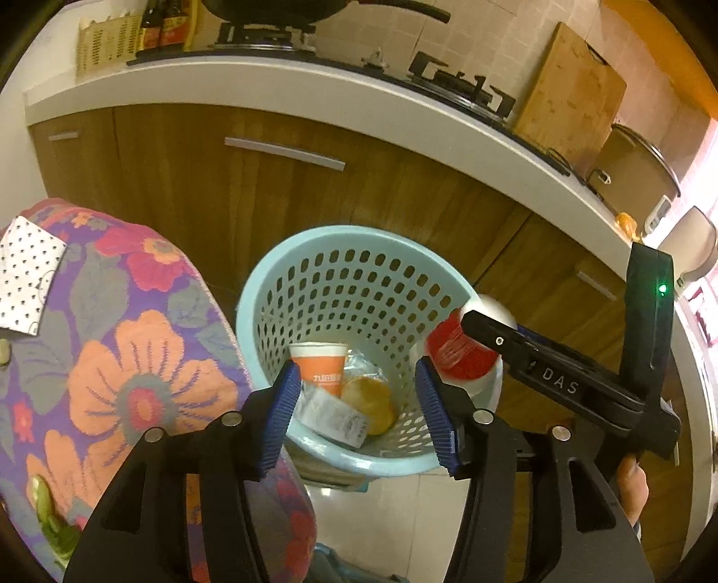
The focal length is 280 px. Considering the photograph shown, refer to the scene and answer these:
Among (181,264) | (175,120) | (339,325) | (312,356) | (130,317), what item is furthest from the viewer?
(339,325)

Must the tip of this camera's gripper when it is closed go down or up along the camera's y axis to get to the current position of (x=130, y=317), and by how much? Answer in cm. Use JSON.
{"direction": "up", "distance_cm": 2.2}

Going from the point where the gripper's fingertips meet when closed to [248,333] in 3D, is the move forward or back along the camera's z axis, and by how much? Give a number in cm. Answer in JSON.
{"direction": "forward", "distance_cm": 7.6}

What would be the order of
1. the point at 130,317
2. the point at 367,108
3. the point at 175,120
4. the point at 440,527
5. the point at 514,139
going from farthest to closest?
the point at 440,527, the point at 514,139, the point at 175,120, the point at 367,108, the point at 130,317

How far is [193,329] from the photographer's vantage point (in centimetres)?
13.9

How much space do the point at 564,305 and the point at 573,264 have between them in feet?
0.326

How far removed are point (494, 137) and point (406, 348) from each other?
0.317 m

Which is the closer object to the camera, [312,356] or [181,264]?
[181,264]

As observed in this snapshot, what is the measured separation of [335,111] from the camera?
0.716 feet

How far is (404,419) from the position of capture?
0.368 m

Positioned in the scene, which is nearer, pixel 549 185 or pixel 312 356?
pixel 549 185

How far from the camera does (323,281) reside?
0.361 m

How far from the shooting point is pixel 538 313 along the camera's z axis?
413 millimetres

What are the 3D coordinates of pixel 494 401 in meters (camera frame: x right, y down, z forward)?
(0.131, 0.101, 0.230)

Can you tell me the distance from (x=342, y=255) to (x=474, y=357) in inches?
8.02

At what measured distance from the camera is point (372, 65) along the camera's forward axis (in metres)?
0.268

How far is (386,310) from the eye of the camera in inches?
16.18

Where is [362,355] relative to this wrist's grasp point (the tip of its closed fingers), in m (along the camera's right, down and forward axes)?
(0.007, 0.069, 0.350)

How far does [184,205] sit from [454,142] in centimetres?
37.5

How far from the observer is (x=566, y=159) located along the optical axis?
597 millimetres

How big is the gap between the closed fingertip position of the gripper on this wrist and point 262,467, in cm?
7.4

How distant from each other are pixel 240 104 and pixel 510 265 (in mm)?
396

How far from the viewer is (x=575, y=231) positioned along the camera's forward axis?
0.864 ft

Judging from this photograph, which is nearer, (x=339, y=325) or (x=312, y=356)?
(x=312, y=356)

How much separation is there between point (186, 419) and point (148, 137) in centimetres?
37.4

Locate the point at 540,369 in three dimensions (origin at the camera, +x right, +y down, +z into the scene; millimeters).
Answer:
(94, 38, 117)

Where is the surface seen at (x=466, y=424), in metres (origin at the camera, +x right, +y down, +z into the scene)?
(0.033, 0.040, 0.074)
